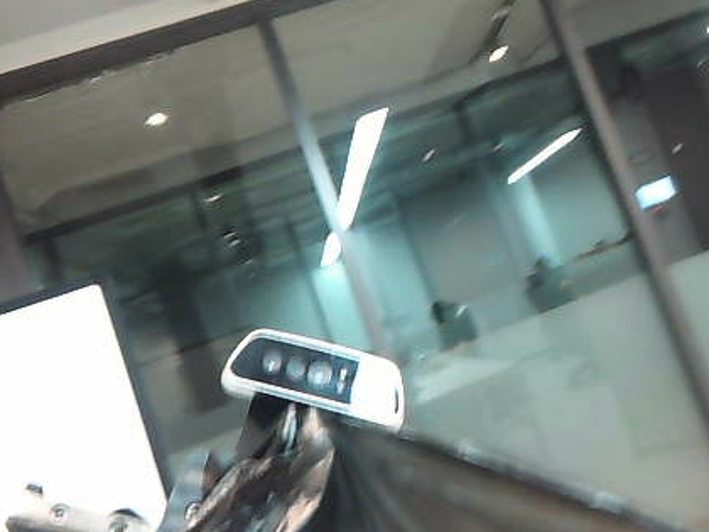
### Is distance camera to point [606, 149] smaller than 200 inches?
Yes.

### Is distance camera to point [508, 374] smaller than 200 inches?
Yes.

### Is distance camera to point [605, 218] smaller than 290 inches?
Yes.

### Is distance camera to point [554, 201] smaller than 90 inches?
No.

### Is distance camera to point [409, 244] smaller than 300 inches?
Yes.

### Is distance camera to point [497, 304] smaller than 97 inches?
No.

